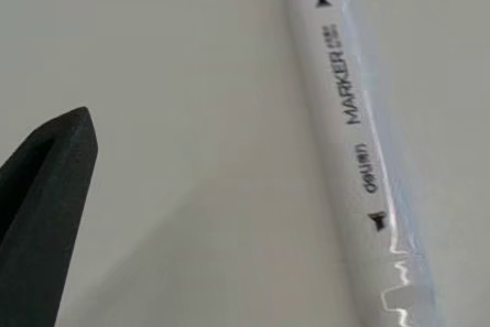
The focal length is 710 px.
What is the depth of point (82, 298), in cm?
15.9
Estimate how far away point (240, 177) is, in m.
0.173
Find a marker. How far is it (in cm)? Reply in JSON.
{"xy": [389, 269], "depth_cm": 14.7}
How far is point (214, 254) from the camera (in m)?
0.163
